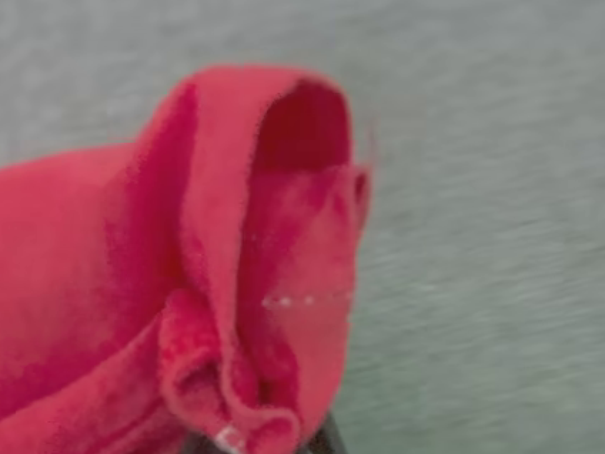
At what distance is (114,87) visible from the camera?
6.64 inches

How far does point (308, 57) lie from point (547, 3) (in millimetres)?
61

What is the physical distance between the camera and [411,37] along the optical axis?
18.0 centimetres

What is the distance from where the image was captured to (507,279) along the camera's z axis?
6.47 inches

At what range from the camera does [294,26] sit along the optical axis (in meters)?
0.18

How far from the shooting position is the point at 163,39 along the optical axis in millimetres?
174

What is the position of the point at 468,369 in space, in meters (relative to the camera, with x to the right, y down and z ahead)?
(0.036, 0.031, 0.155)

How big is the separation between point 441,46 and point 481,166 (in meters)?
0.03

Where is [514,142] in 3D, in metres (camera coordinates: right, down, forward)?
(0.050, -0.020, 0.172)

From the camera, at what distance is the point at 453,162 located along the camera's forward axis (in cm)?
17.0

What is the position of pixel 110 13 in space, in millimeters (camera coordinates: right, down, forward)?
(-48, -53, 176)

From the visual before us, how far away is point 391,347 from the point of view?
0.15m

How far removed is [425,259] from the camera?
0.16m

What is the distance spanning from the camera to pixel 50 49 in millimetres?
171

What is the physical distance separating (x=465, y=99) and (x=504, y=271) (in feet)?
0.14
